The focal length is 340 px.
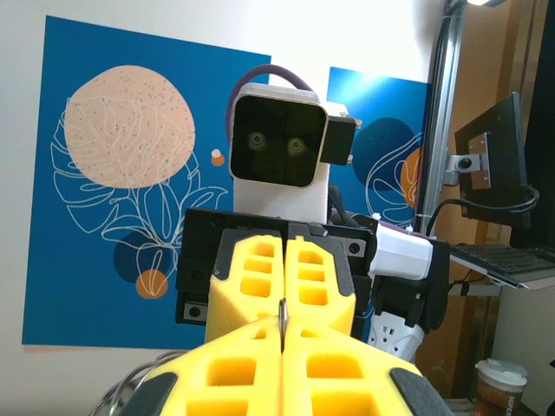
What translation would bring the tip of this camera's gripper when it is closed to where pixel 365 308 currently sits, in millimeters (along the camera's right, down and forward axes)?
(44, 18, 85)

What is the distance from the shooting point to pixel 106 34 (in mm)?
631

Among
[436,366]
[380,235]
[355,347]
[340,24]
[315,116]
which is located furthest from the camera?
[436,366]

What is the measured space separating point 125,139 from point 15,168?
0.204 m

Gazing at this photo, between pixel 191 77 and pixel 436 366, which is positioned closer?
pixel 191 77

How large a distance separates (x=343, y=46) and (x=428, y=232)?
0.432 metres

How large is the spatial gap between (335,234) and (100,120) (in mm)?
610

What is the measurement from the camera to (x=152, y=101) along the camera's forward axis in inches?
25.67

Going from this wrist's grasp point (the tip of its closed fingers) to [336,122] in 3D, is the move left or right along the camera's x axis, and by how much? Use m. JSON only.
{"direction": "right", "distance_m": 0.025}

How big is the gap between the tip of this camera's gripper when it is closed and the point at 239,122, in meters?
0.097

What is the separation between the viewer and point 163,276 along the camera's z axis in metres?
0.679

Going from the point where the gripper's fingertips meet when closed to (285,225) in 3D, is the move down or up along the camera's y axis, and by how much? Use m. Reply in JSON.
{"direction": "up", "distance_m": 0.026}

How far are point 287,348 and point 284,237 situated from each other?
0.096 metres

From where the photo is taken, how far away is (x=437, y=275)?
453 millimetres

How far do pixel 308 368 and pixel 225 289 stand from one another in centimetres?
5.1

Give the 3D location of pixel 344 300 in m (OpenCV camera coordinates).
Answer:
(0.023, 0.032, 0.118)

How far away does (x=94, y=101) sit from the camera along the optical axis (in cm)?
63.6

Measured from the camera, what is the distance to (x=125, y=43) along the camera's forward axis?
63.7 cm

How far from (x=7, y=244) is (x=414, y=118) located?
85.4 centimetres

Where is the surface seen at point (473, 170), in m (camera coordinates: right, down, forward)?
(0.414, -0.078, 0.715)

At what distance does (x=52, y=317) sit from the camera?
651 millimetres

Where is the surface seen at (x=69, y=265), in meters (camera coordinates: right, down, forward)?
(-0.400, 0.112, 0.650)

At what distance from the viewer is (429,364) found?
1027 millimetres

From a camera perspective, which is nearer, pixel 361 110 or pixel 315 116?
pixel 315 116

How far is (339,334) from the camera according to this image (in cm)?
7.9

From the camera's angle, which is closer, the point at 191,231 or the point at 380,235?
the point at 191,231

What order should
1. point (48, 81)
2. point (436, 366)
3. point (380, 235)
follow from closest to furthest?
point (380, 235), point (48, 81), point (436, 366)
